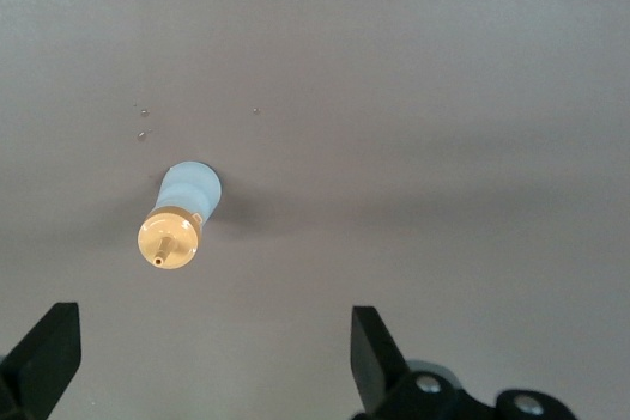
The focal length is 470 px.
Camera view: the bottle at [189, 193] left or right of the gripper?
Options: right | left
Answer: left
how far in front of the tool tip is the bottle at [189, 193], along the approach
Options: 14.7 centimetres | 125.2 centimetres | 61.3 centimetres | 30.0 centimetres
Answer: 30.0 centimetres
